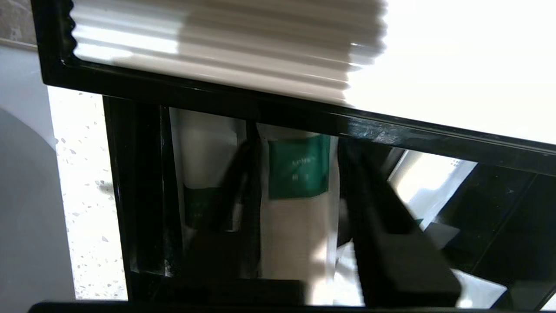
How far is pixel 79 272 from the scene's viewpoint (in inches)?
8.13

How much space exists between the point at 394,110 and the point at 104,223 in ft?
0.63

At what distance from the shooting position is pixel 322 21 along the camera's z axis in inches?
2.99

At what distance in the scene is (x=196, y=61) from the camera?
0.08 m

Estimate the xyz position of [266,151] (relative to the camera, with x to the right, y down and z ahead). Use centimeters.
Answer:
(-0.6, -0.3, 12.2)

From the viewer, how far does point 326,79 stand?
8.1 centimetres

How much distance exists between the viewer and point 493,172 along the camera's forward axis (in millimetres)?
143

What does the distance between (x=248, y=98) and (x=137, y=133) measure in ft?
0.23

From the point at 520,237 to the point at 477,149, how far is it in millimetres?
100

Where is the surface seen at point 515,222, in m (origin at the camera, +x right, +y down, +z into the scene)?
(0.125, 0.034, 0.148)

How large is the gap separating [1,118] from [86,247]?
43.6cm

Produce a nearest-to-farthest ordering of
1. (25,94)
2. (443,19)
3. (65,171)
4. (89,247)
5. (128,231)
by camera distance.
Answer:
(443,19)
(128,231)
(65,171)
(89,247)
(25,94)

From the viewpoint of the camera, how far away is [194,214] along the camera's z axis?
153 mm

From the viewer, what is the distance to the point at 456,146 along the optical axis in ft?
0.27

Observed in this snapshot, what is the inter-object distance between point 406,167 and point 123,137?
0.13 metres

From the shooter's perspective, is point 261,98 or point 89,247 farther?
point 89,247

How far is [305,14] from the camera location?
0.247ft

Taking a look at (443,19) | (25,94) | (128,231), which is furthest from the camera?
(25,94)

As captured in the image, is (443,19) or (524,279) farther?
(524,279)

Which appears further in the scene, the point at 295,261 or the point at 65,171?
the point at 65,171

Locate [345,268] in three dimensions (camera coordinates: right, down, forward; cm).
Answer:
(3.6, 6.0, 15.4)

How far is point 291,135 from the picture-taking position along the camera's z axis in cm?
11.9
